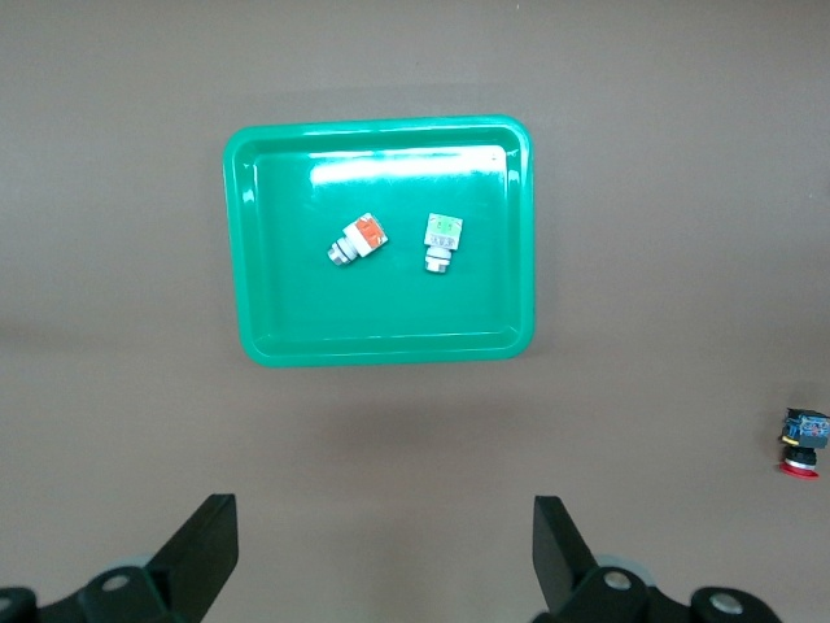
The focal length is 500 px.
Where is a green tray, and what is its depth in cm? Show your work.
Position in the image: (389, 332)
Opposite edges: (231, 248), (535, 236)
Apparent size = sqrt((535 - 231)^2 + (248 - 236)^2) = 304 px
True size ≈ 33.1 cm
Depth = focal length * true size / apparent size = 500 * 33.1 / 304 = 54.4 cm
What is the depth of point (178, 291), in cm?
58.6
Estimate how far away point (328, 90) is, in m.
0.55
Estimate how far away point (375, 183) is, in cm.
56.3
